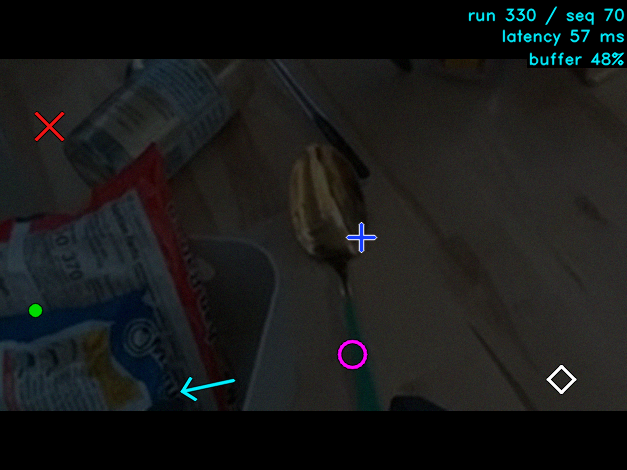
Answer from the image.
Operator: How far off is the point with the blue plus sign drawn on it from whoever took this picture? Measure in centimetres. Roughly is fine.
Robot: 41 cm.
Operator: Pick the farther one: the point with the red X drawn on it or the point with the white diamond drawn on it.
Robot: The point with the red X drawn on it.
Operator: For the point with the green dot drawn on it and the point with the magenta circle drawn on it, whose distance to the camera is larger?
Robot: The point with the magenta circle drawn on it.
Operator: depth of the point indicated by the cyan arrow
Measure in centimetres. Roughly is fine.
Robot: 32 cm.
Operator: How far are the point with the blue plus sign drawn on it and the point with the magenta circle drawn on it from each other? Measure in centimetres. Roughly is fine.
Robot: 7 cm.
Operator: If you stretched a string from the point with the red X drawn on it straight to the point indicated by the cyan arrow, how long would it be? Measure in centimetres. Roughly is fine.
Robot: 28 cm.
